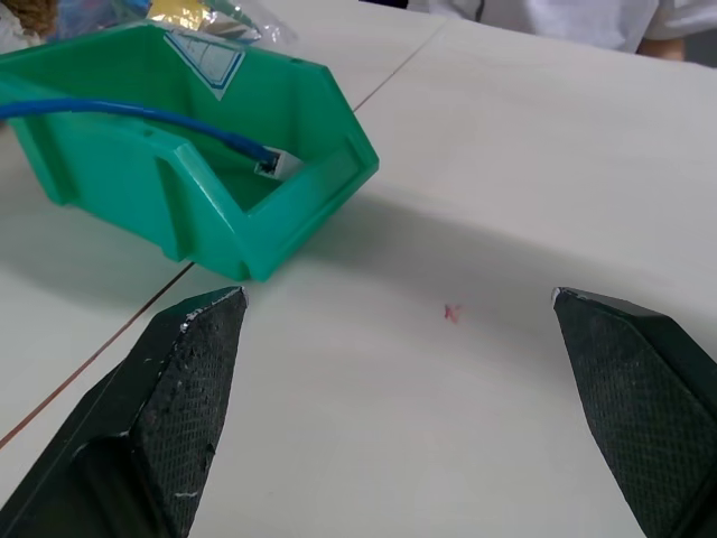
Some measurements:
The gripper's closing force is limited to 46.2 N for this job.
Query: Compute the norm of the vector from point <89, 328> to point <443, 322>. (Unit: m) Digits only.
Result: 0.160
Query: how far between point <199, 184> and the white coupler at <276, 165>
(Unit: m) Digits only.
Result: 0.092
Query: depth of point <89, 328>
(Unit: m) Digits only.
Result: 0.193
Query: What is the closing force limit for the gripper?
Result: 46.2 N
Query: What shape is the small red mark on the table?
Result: Roughly like an X or a K
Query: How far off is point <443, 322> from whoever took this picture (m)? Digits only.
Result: 0.210
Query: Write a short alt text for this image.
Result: Black gripper jaws over a white table beside a green bin with a blue cable in it.
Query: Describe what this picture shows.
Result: A pair of black gripper fingers reaches over a white tabletop, with a green plastic bin holding the end of a blue cable near the upper left and some plastic bags behind it.
